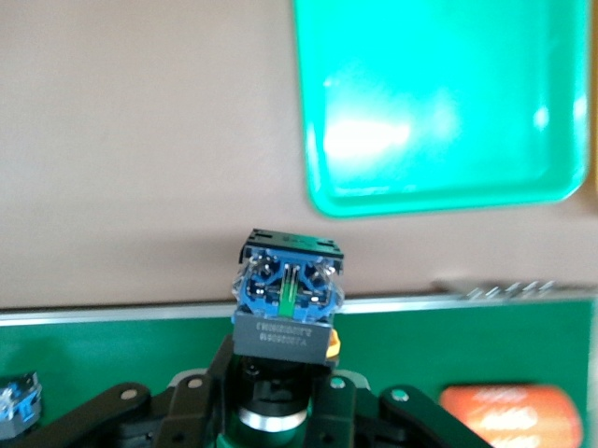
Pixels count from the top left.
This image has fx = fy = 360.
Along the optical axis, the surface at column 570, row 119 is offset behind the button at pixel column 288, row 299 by 209mm.
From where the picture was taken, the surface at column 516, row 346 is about 294mm away.
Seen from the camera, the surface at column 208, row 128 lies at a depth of 343mm.
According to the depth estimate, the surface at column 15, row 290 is 358mm from the camera.
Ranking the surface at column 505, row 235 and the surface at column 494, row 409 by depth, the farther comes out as the surface at column 505, row 235.
